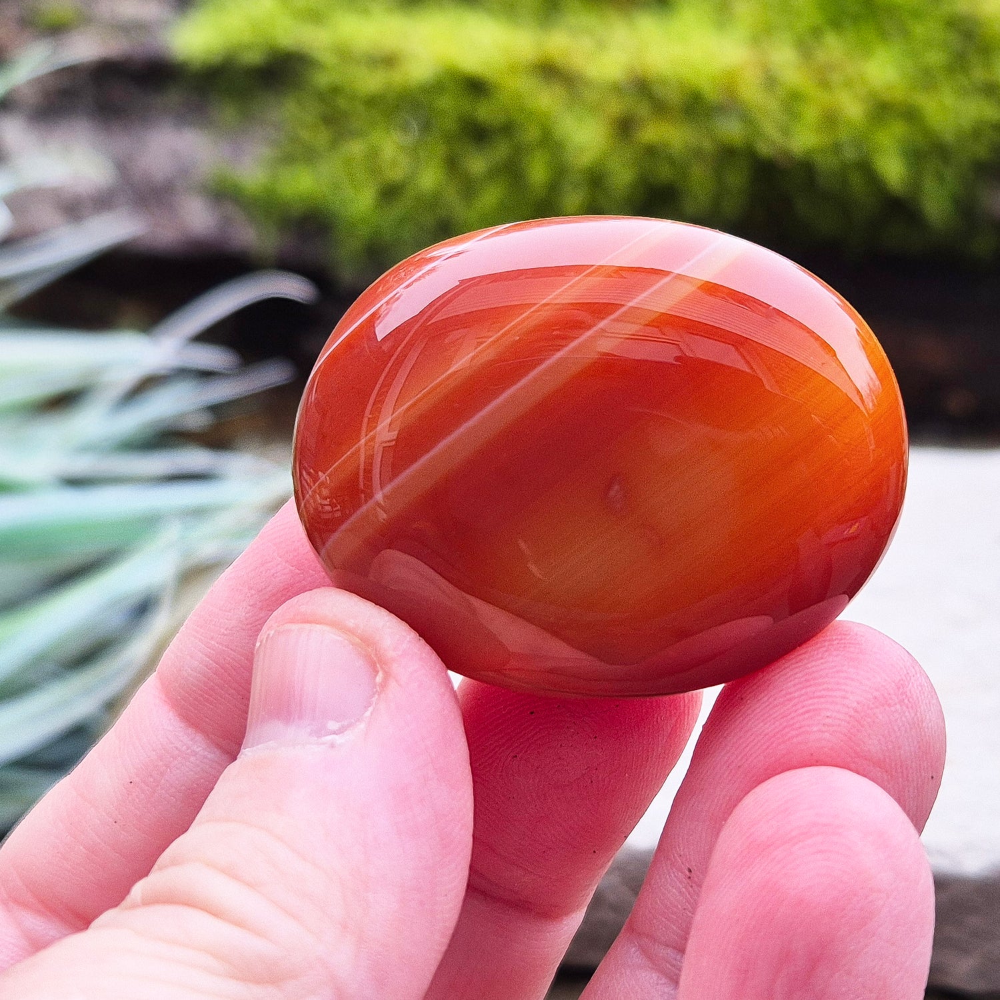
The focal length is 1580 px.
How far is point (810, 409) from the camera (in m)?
0.140
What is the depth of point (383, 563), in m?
0.147
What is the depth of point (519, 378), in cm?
14.1
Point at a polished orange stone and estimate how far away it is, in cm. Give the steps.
Position in the image: (600, 452)
Opposite edges: (295, 442), (905, 462)
Span in pixels = sqrt((905 - 295)^2 + (462 - 442)^2) = 610 px
Real span ≈ 5.5 cm
Distance = focal length * real span / span in pixels = 1580 * 5.5 / 610 = 14.2 cm
